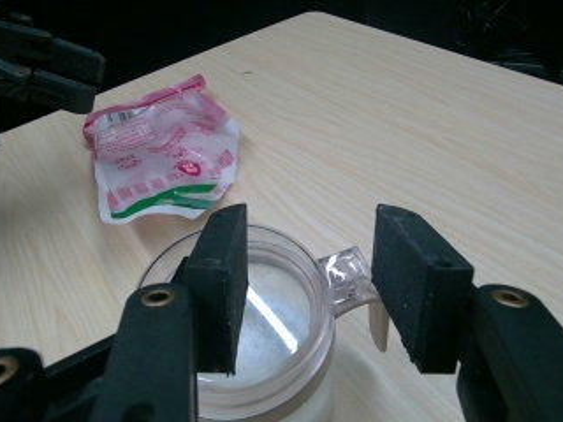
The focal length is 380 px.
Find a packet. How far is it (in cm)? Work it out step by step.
Pixel: (162, 138)
Edges: (95, 167), (238, 137)
Size in pixels = √((238 − 95)² + (167 − 137)²) = 146 px
True size ≈ 13.1 cm
Depth = focal length × true size ÷ size in pixels = 380 × 13.1 ÷ 146 = 34.1 cm
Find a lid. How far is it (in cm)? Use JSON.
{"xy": [285, 338], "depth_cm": 15.6}
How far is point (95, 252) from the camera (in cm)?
31.2
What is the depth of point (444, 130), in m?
0.378
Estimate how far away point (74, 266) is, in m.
0.304
